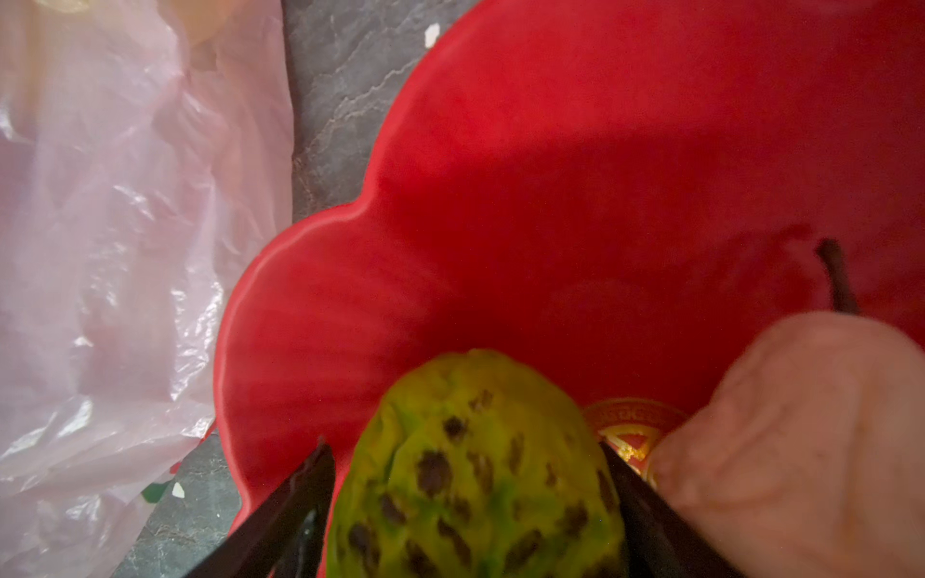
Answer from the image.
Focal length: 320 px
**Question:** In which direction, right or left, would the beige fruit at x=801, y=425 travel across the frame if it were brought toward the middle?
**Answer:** Left

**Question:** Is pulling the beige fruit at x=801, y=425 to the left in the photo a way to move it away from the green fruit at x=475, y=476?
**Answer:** No

